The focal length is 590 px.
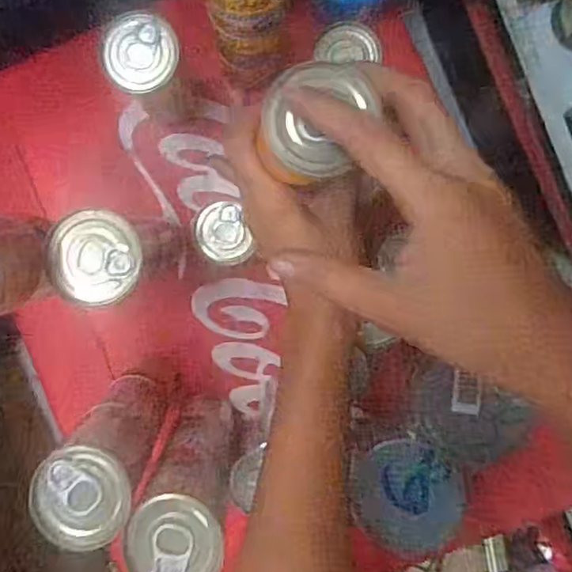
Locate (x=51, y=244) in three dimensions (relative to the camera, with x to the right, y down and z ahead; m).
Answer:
(-0.125, -0.022, 0.298)

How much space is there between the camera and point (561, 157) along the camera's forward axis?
58.2 centimetres

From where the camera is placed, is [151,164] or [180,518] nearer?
[180,518]

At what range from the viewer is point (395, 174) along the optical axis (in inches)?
9.67

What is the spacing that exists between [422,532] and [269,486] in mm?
221

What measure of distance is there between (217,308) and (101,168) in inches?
7.09

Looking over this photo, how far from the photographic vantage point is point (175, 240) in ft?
1.802

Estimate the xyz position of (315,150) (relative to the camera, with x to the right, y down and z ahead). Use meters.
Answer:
(0.012, -0.064, 0.276)

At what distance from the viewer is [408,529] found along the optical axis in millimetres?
492

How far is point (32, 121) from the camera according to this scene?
52.8 centimetres

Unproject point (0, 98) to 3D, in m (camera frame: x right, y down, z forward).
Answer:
(-0.270, -0.177, 0.510)

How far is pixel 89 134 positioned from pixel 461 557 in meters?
0.913

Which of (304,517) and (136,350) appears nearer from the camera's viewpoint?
(304,517)

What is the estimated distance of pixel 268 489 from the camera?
0.318m

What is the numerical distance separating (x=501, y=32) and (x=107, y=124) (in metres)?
0.384

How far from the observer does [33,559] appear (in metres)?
0.801

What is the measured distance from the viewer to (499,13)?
56.3cm

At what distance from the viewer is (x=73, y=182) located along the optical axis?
21.77 inches

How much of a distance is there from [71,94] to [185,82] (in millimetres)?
120

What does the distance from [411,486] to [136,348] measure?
260 millimetres

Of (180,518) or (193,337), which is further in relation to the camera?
(193,337)
